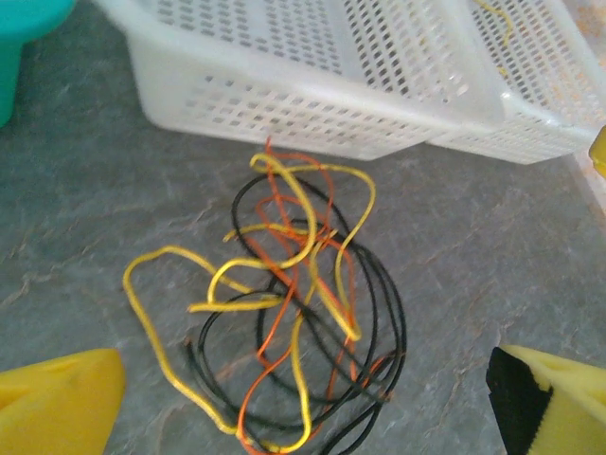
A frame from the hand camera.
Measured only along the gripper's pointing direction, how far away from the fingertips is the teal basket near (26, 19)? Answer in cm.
Roughly 5.5 cm.
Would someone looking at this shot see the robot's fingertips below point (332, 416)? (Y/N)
N.
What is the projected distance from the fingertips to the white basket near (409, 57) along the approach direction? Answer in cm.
Roughly 28.4 cm.
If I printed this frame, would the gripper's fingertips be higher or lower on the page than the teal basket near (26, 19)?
Lower.
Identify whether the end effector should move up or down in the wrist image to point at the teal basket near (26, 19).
Up.
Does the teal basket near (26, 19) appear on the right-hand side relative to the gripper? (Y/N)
N.
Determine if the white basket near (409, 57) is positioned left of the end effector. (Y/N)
N.
